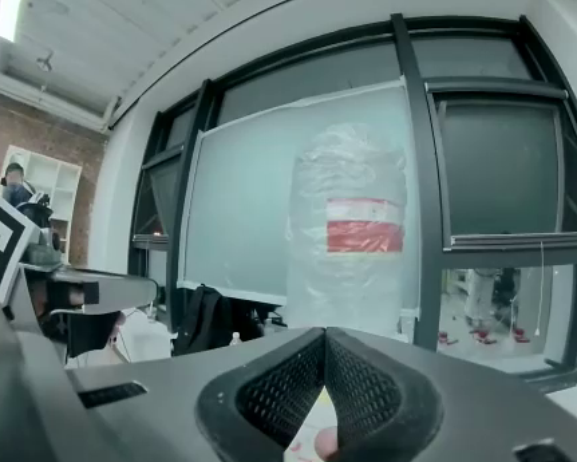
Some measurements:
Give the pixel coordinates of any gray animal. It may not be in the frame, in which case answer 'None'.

None

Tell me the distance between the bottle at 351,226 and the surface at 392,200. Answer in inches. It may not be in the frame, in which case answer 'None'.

about 4.1 inches

